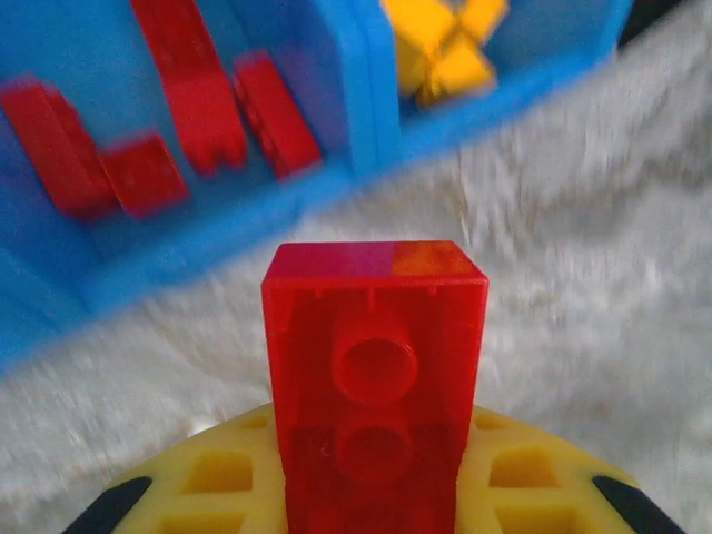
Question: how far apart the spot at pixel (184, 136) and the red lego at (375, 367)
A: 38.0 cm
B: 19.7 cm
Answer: B

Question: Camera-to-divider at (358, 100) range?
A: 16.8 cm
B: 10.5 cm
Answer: A

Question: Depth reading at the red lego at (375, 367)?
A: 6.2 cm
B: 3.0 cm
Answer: A

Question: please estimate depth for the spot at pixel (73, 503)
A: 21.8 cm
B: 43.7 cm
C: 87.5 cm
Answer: A

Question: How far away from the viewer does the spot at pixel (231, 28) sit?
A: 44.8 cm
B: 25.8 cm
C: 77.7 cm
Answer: B

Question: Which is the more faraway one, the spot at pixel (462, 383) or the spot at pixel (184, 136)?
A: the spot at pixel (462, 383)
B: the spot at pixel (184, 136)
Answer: B

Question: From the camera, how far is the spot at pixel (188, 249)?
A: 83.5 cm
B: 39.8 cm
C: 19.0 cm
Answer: C

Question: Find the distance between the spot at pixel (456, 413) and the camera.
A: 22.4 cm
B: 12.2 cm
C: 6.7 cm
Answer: C

